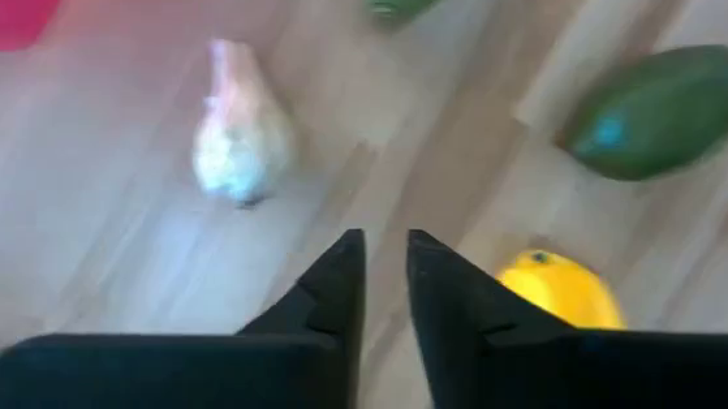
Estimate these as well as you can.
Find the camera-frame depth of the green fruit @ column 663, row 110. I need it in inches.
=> ~6.3 in.
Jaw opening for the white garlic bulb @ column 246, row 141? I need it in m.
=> ~0.035 m.
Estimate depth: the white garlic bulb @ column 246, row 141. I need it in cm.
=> ~15.5 cm.
